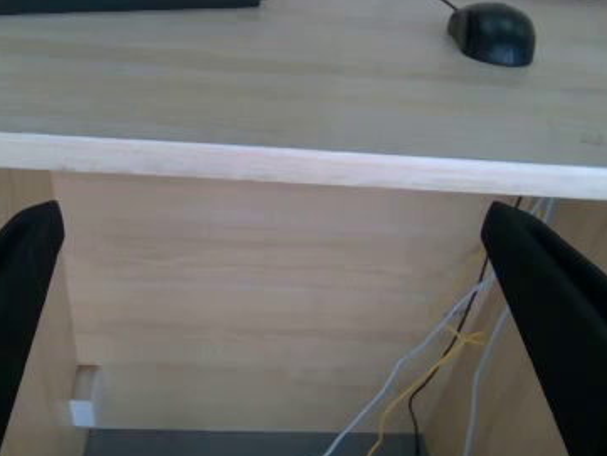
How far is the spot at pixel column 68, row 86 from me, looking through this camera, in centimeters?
That's 28.3 cm.
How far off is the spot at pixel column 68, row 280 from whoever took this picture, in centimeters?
That's 80.5 cm.
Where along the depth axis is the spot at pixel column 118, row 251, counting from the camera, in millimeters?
That's 786 mm.
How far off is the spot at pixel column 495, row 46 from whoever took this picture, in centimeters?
The camera is 39.6 cm from the spot at pixel column 495, row 46.
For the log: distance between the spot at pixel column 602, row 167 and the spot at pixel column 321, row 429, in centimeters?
Roughly 97.6 cm in a straight line.
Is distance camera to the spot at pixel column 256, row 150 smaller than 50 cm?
Yes
